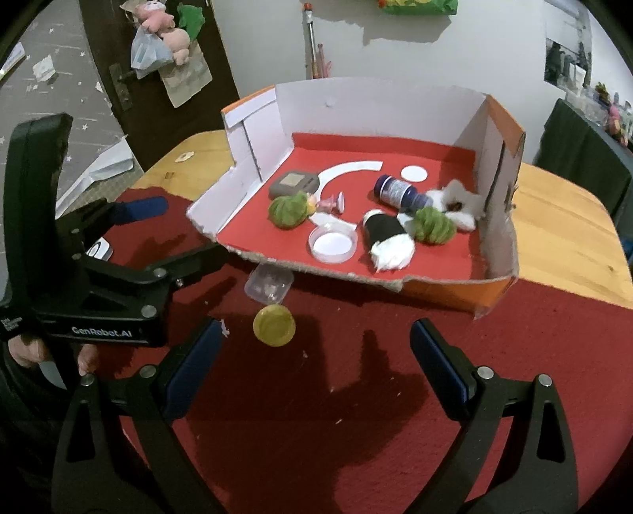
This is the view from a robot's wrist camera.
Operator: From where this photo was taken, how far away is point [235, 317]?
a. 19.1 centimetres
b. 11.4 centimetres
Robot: a
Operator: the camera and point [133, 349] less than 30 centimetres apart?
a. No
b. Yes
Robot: b
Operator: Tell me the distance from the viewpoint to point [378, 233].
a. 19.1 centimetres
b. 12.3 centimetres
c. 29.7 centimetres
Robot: a
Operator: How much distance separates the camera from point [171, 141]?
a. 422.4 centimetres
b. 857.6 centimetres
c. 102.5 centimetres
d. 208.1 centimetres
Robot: c
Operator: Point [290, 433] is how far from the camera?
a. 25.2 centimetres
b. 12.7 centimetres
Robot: b
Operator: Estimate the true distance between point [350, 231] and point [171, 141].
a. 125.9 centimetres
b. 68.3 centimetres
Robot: a
